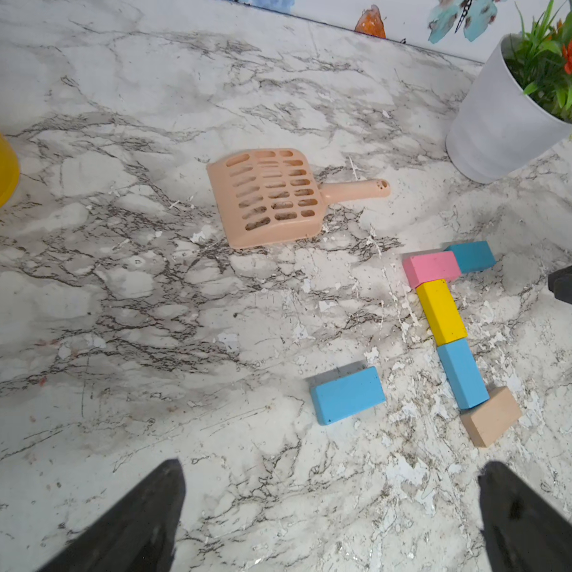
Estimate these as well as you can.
**Would the skewed tan wooden block seen at column 495, row 415 go between two walls 7 centimeters apart? Return a boolean.**
True

**what is distance of the light blue block seen at column 352, row 394 to the camera
A rough figure will do.**
26 centimeters

**Can u tell how long the light blue block seen at column 352, row 394 is
A rough figure will do.**
6 centimeters

